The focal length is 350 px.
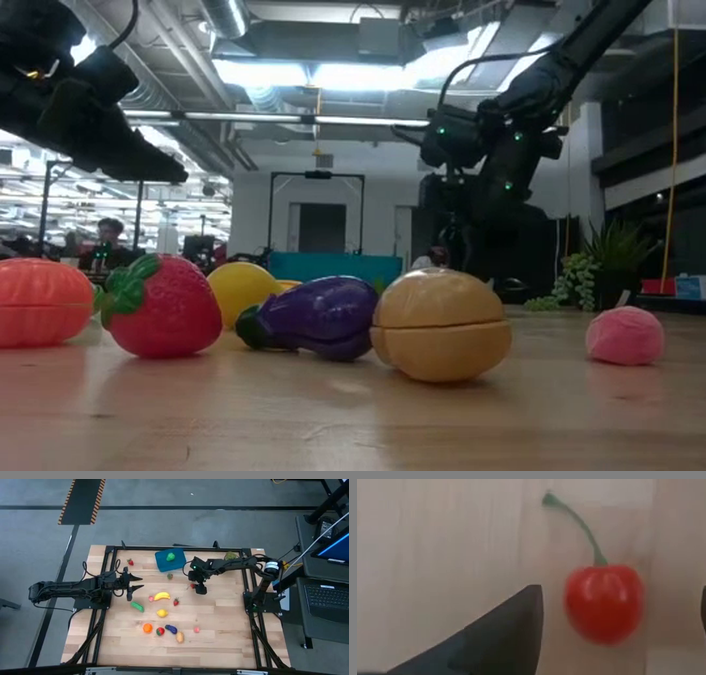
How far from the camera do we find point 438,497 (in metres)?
0.134

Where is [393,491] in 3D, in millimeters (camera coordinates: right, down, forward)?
(-52, -33, 138)

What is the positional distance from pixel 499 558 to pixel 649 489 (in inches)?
2.36

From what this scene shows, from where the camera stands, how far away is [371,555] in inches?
5.52

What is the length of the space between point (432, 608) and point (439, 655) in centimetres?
7.3

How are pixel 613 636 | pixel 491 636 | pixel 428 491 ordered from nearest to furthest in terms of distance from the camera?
1. pixel 491 636
2. pixel 613 636
3. pixel 428 491

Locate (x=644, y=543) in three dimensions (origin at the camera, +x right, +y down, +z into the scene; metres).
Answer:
(0.040, -0.012, 0.120)

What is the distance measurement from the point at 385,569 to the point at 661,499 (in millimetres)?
105

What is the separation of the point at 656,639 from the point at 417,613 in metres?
0.088

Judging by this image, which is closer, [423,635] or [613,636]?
[613,636]

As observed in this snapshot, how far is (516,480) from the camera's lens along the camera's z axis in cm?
12.8

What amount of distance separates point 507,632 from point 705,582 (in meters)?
0.078

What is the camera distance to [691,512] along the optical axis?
0.116 metres

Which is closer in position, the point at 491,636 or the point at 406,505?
the point at 491,636

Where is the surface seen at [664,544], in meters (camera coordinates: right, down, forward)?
(0.047, -0.011, 0.119)

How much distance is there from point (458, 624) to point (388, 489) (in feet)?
0.188

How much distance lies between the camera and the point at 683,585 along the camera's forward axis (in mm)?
118

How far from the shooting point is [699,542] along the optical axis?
0.116m

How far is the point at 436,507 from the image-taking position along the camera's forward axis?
135mm

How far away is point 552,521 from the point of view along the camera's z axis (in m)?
0.126

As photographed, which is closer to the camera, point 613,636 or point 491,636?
point 491,636

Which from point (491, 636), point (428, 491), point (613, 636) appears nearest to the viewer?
point (491, 636)

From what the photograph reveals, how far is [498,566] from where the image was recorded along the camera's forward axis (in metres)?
0.131
